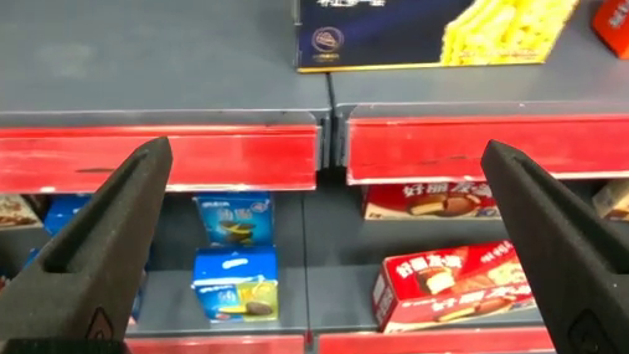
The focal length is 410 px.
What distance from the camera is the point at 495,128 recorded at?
23.6 centimetres

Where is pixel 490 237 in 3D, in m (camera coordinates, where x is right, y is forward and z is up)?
(0.277, 0.652, -0.096)

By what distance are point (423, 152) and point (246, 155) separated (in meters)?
0.104

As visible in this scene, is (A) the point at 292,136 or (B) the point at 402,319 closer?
(A) the point at 292,136

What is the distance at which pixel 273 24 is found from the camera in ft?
0.935

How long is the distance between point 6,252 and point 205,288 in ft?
1.202

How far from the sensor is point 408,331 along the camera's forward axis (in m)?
0.560

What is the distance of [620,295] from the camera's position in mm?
75

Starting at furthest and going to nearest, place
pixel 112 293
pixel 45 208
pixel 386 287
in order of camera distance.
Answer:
pixel 45 208 → pixel 386 287 → pixel 112 293

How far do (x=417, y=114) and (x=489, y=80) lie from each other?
0.186ft

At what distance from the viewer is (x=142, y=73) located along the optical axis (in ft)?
0.809

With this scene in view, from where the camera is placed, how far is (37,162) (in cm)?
22.6

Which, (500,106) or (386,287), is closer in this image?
(500,106)

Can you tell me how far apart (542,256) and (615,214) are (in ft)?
2.333

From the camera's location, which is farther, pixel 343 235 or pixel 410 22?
pixel 343 235

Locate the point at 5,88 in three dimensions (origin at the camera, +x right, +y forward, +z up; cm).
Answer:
(-18.6, 23.4, 5.3)

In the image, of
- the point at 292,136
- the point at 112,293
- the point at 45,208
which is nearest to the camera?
the point at 112,293

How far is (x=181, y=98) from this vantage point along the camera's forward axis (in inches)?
9.23

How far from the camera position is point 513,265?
19.81 inches

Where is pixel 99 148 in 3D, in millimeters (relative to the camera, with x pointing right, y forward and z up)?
(-122, 224, 16)

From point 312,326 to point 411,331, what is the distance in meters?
0.135

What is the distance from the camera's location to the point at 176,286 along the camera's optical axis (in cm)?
58.4

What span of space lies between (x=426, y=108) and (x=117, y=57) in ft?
0.647
